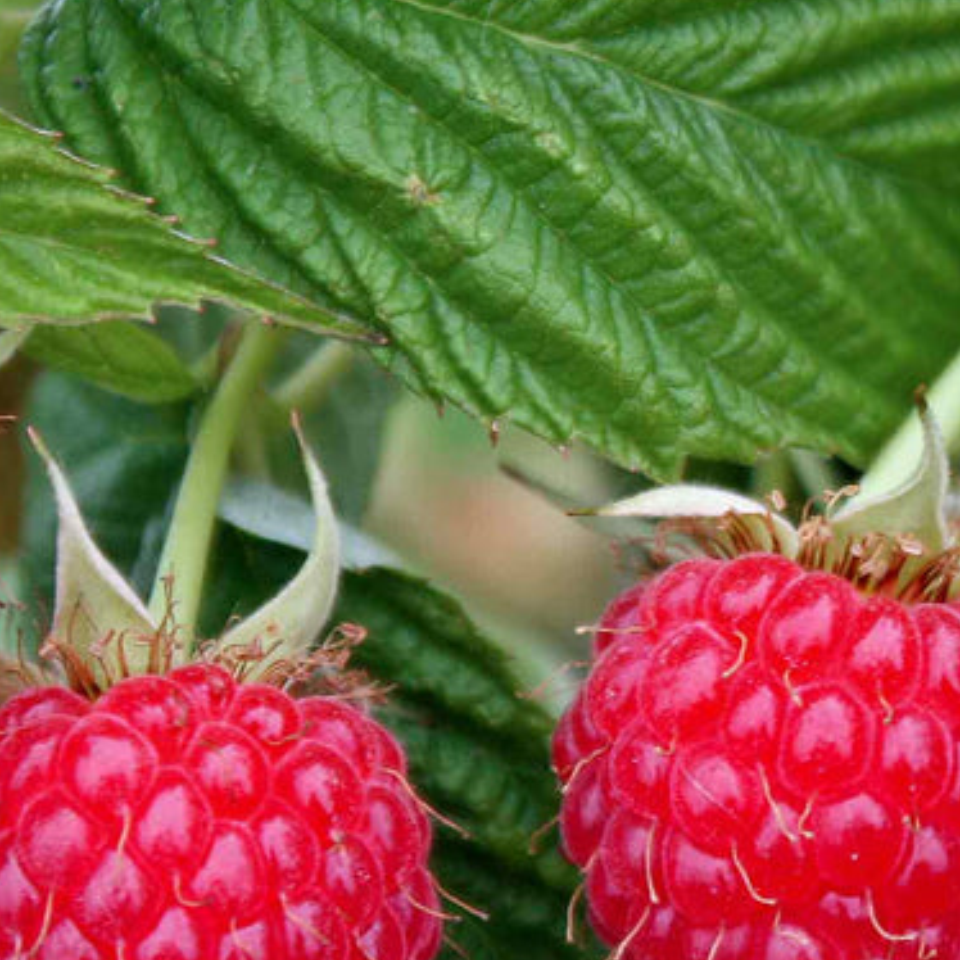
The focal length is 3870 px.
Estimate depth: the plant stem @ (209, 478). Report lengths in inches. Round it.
About 5 inches from the camera.
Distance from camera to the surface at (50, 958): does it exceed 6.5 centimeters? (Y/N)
Y
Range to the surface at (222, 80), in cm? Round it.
The surface at (222, 80) sits about 13 centimeters away.
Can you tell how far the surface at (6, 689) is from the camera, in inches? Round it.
I'd say 5 inches.
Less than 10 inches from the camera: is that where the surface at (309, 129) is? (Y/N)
Y
